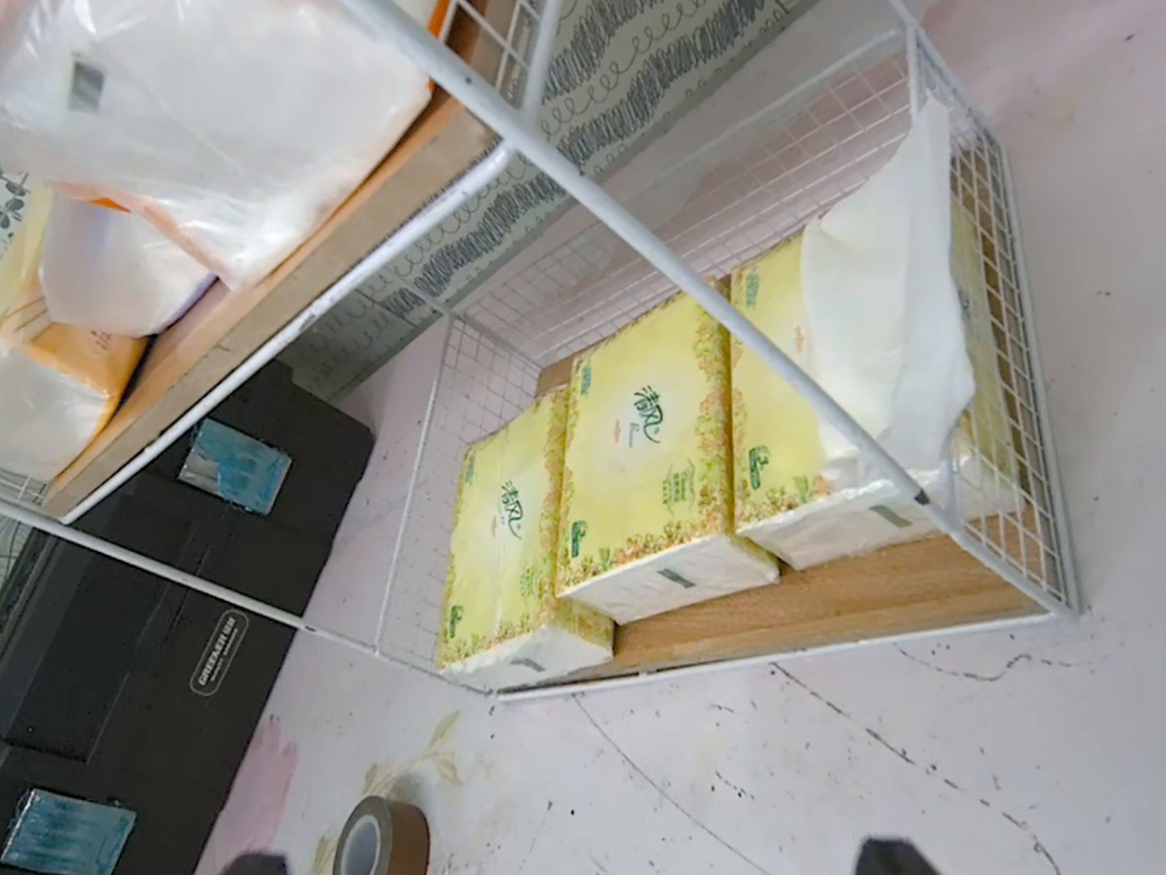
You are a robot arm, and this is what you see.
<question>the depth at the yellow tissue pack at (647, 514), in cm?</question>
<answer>36.2cm</answer>
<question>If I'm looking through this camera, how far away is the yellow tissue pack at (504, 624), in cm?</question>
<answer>42.1cm</answer>
